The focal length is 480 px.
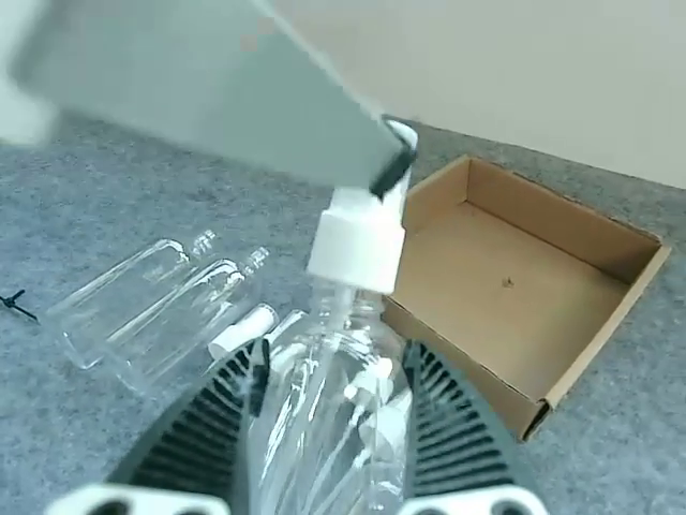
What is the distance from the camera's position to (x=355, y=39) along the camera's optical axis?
0.475 m

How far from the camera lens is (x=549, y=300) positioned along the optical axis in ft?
1.049

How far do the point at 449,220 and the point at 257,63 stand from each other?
32.1 centimetres

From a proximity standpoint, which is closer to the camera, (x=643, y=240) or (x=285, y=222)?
(x=643, y=240)

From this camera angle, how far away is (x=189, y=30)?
0.062 m

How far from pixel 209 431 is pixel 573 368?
197 millimetres

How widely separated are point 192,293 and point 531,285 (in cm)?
22.8

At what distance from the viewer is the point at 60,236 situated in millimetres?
361

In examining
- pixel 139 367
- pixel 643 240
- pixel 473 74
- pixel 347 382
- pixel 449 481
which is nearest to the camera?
pixel 449 481

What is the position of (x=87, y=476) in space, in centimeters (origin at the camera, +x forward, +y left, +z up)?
(23.6, 13.0, -10.7)

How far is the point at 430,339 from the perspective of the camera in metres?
0.262

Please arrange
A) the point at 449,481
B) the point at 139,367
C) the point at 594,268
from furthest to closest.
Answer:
the point at 594,268 > the point at 139,367 > the point at 449,481

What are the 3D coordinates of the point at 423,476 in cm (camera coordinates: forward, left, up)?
(8.4, -1.2, -3.8)

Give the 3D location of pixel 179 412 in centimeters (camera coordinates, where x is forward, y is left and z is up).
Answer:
(9.0, 3.3, -2.9)

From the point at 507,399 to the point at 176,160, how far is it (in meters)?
0.345

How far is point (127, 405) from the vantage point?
0.264 meters

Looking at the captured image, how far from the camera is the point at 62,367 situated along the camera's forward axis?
28.0 cm

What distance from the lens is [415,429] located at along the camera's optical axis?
0.309 feet

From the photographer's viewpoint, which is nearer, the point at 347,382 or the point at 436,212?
the point at 347,382

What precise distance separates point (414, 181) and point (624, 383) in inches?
8.72

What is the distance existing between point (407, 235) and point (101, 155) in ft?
0.963

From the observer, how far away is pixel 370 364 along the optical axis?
0.118 m

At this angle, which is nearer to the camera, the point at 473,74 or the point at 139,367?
the point at 139,367
